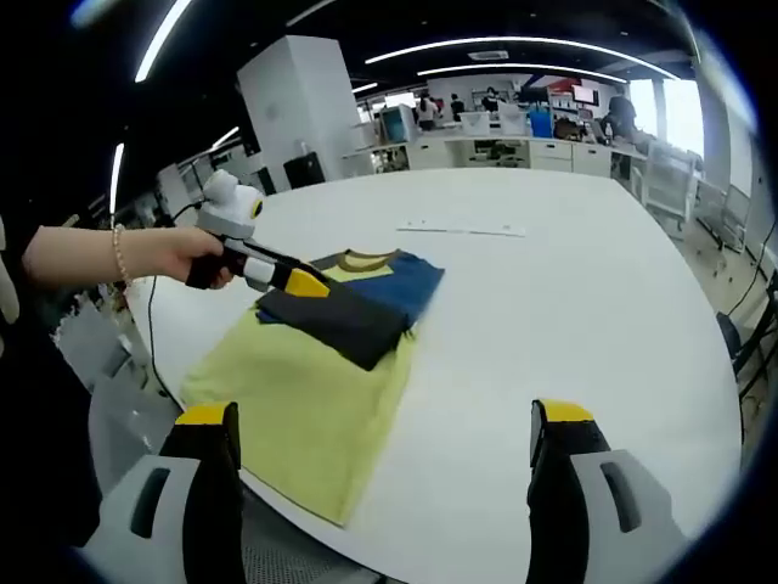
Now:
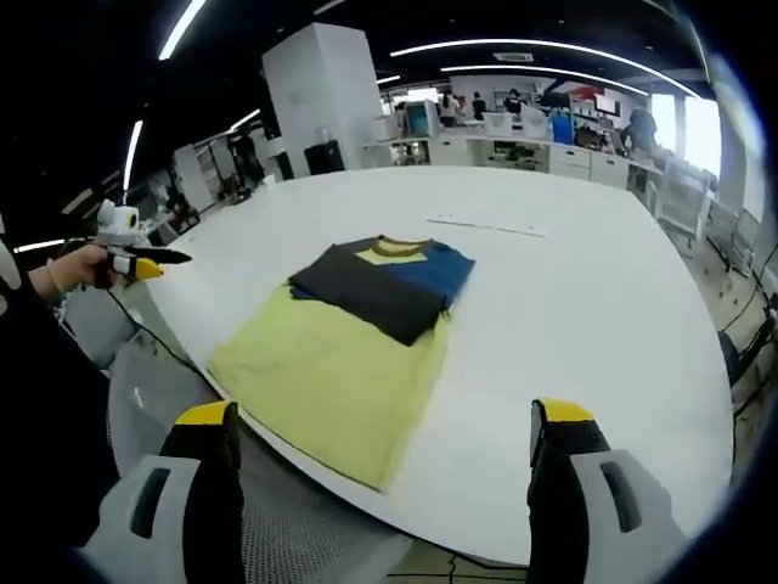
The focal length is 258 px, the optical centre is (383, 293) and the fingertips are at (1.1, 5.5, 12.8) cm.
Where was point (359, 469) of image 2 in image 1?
[317, 501]
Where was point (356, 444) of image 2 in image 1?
[315, 475]
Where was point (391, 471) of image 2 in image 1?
[351, 504]
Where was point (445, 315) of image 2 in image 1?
[408, 335]
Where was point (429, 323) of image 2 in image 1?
[391, 344]
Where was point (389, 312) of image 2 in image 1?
[350, 333]
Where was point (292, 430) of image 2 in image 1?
[253, 459]
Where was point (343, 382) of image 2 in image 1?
[302, 411]
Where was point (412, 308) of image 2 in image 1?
[375, 328]
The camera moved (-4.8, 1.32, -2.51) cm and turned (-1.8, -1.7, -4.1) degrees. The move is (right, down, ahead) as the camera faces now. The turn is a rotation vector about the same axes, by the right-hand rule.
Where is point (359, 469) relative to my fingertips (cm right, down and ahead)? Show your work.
In image 1: (317, 501)
Lens distortion: too large to triangulate
Estimated depth ≈ 21.6 cm
Right of the camera ≈ -2.5 cm
Down from the camera ≈ 17.8 cm
Offset = (right, down, depth) − fingertips = (-2.5, 17.8, 21.6) − (1.1, 5.5, 12.8) = (-3.6, 12.3, 8.8) cm
Is that point where the fingertips would close? no
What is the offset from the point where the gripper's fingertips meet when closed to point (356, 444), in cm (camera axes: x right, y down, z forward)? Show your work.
In image 1: (315, 475)
Lens distortion: too large to triangulate
Estimated depth ≈ 23.8 cm
Right of the camera ≈ -2.8 cm
Down from the camera ≈ 16.0 cm
Offset = (right, down, depth) − fingertips = (-2.8, 16.0, 23.8) − (1.1, 5.5, 12.8) = (-3.9, 10.5, 11.0) cm
Is that point where the fingertips would close? no
